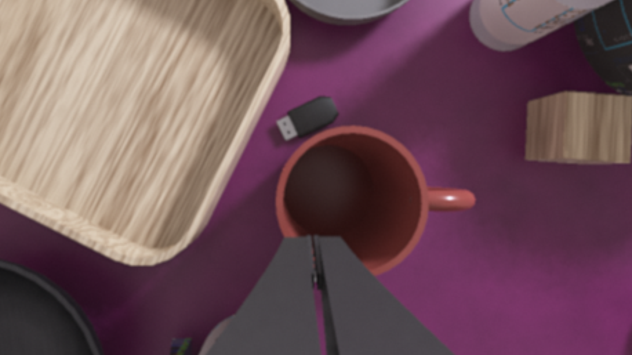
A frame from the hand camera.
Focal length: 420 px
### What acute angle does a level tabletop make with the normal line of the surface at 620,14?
About 5 degrees

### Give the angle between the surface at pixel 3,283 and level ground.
About 36 degrees

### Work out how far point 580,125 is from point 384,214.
About 0.127 m

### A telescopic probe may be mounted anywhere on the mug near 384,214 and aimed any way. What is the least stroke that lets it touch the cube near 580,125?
About 0.068 m

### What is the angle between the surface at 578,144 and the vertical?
About 90 degrees

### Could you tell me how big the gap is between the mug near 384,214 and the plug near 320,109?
About 0.006 m

